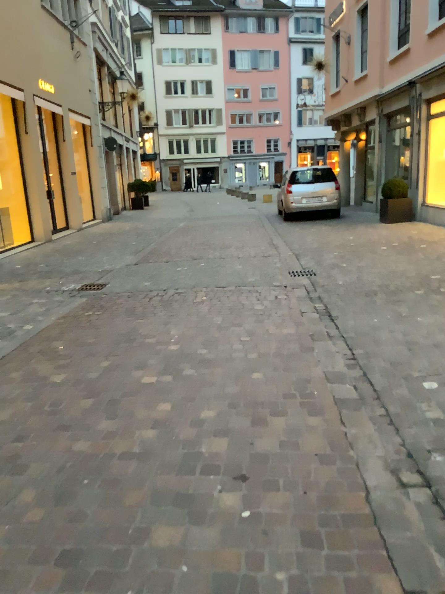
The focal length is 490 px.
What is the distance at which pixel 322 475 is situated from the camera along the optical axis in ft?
7.09

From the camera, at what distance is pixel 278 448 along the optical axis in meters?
2.40

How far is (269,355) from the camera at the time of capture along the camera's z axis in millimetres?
3682

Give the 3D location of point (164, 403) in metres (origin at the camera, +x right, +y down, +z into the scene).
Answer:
(-0.34, 0.68, 2.94)

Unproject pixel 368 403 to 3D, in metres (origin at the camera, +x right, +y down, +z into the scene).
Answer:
(0.85, 0.66, 2.83)

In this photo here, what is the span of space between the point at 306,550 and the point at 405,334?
2596 millimetres

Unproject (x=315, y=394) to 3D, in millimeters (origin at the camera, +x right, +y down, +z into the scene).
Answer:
(571, 633, 2977)

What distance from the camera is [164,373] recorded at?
11.2 feet

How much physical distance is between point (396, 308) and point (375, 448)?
8.40ft

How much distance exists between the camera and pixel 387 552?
1.72 metres

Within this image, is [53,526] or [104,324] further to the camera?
[104,324]

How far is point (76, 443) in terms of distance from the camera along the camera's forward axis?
2.53 m

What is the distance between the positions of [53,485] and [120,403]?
822 millimetres

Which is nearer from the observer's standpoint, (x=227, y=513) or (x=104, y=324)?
(x=227, y=513)

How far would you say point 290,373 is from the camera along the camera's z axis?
3312 millimetres

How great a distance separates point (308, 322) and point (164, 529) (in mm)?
2831

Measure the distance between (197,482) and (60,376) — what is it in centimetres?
171

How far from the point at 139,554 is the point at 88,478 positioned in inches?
22.6

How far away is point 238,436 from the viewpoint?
2.53 metres

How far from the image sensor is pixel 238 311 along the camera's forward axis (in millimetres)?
4883
